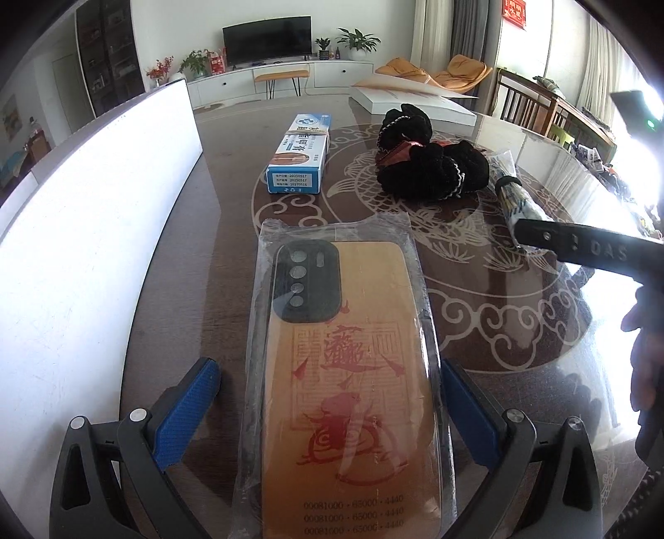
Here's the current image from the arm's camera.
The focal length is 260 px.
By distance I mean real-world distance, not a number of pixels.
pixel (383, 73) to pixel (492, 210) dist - 2130 mm
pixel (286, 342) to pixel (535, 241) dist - 160 mm
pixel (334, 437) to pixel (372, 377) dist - 28 mm
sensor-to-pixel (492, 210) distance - 190 mm
